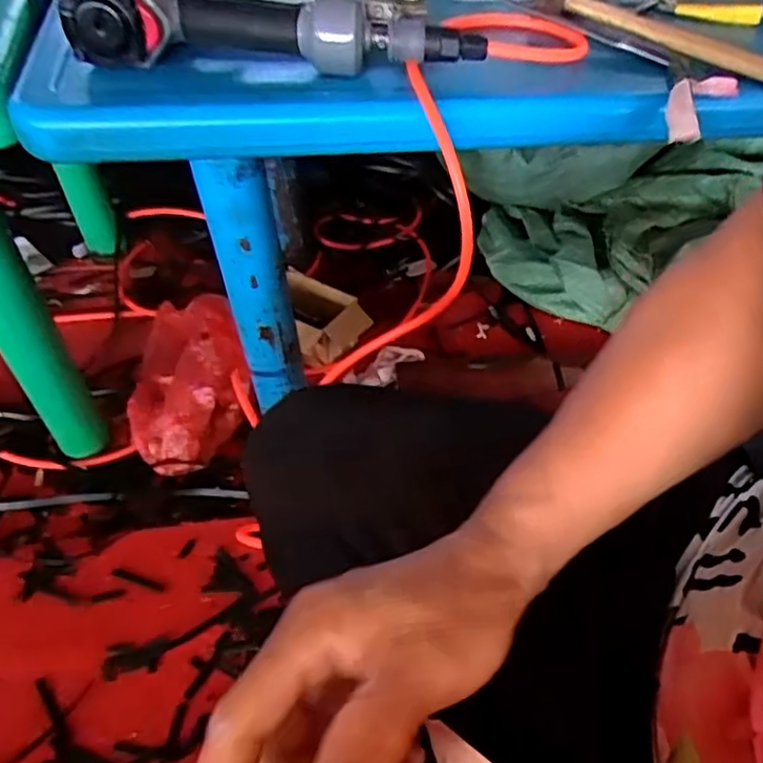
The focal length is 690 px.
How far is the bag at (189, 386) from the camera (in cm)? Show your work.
Edge pixels: (218, 295), (166, 476)
True size ~ 24.5 cm
Apparent size = sqrt((218 - 166)**2 + (476 - 295)**2) = 188 px
Depth = focal length * true size / apparent size = 690 * 24.5 / 188 = 89.9 cm
